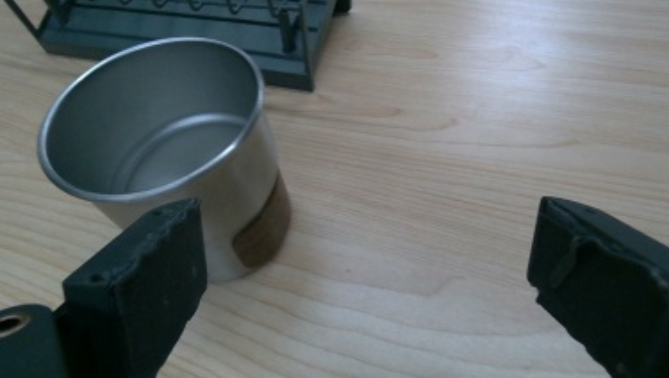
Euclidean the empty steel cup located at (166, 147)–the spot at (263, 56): 10.9 cm
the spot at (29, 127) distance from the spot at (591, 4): 40.3 cm
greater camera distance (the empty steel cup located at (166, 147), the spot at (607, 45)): the spot at (607, 45)
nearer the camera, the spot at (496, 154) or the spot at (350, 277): the spot at (350, 277)
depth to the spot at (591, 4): 27.8 cm
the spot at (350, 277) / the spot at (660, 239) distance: 14.3 cm
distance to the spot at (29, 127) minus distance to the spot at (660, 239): 8.7 cm
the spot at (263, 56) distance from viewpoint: 25.5 cm
